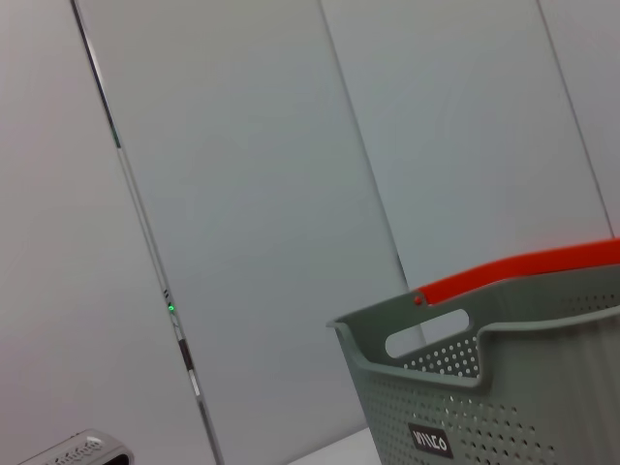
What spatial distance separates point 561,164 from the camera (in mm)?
624

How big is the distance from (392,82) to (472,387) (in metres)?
0.563

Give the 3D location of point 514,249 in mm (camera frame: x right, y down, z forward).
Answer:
(240, 18, 711)

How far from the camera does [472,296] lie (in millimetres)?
680

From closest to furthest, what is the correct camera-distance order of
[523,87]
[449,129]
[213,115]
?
[523,87]
[449,129]
[213,115]

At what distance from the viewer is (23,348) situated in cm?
76.3

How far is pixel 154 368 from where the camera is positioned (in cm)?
81.0

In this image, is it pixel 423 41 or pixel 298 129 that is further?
pixel 298 129

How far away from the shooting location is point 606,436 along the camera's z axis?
1.021 feet

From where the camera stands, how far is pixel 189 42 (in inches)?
34.31

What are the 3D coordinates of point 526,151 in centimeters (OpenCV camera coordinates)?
(23.7, -9.3, 66.3)

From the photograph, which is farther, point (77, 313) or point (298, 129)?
point (298, 129)

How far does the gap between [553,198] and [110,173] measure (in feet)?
1.879

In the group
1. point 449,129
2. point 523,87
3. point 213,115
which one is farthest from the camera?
point 213,115

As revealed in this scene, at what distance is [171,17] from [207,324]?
450 mm

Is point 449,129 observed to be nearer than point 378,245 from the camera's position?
Yes

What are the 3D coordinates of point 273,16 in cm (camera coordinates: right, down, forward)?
(-6.5, -33.8, 91.7)

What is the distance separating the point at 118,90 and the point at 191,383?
424mm

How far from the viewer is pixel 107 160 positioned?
32.27 inches

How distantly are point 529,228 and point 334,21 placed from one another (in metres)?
0.467

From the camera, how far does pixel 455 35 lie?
2.356 ft

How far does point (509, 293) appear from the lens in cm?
67.8

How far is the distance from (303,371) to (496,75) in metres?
0.489
